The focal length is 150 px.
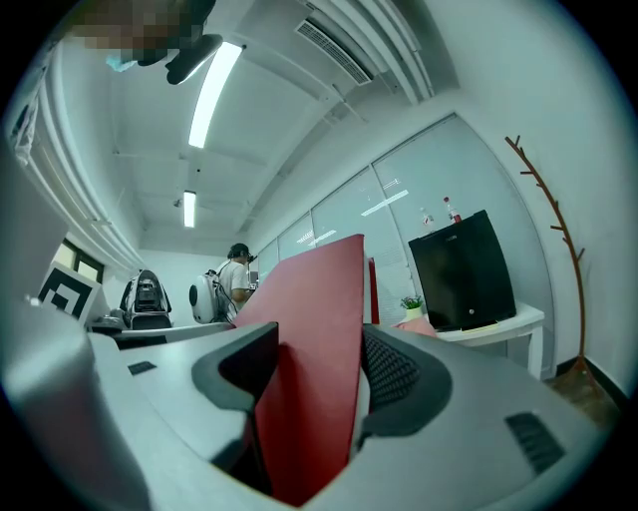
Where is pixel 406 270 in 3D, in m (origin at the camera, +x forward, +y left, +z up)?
(1.190, -0.739, -0.175)

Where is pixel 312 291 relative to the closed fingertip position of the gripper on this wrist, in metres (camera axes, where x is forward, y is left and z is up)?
(0.014, 0.000, 0.019)

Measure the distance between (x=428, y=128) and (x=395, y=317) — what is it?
6.110 feet

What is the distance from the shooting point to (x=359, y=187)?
5.370ft

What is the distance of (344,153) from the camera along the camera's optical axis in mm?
1815

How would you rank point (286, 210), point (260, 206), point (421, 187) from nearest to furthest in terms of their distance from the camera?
point (421, 187) < point (286, 210) < point (260, 206)

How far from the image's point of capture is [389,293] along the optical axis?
4.188ft

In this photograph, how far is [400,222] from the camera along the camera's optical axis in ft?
4.165

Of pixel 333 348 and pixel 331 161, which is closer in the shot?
pixel 333 348

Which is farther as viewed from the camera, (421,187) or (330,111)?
(330,111)

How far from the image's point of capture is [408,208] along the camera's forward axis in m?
1.219

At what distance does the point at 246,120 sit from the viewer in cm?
158.4

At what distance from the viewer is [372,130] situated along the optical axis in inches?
59.04

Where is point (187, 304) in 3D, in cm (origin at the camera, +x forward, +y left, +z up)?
(275.6, 317.0, -129.0)

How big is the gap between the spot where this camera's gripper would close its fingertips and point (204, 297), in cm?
128.3

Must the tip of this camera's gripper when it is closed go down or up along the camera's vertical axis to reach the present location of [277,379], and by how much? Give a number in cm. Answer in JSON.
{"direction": "down", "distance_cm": 2.9}

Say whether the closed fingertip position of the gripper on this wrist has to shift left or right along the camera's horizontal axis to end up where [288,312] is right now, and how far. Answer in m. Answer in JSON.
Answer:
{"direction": "left", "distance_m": 0.019}

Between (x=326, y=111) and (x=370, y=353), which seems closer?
(x=370, y=353)

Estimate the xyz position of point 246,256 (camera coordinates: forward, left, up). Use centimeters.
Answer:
(151.2, 79.8, -6.7)

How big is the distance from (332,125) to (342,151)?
0.597 m

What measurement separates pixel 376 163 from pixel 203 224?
4544 millimetres

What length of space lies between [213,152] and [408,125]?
2.766 m

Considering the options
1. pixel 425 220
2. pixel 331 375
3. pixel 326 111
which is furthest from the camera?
pixel 326 111

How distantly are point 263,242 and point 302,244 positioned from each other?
1562mm

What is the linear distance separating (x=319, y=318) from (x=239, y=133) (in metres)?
2.728

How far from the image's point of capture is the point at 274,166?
7.898 feet

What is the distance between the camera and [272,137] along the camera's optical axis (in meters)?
1.981
